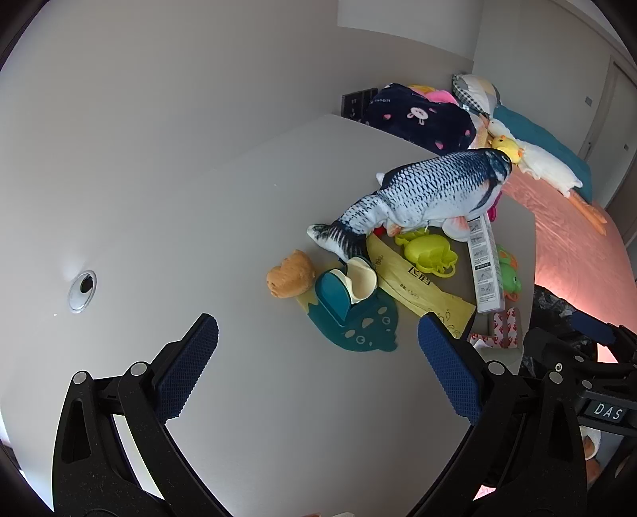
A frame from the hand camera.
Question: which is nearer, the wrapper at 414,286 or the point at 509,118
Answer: wrapper at 414,286

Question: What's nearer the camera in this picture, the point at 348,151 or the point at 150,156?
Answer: point at 150,156

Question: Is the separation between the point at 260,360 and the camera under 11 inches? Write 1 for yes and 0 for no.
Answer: 1

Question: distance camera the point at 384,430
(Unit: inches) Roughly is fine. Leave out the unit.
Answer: 6

